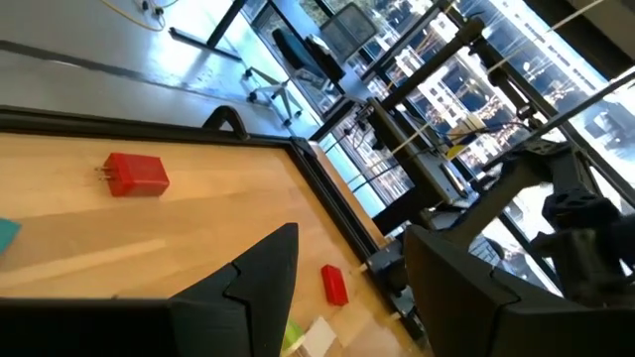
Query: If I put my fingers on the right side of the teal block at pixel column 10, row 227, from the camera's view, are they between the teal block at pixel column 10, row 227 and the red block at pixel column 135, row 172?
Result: yes
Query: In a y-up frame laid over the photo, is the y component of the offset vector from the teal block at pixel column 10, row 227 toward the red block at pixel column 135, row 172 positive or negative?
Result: positive
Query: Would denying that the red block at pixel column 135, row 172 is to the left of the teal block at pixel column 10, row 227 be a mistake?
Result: no
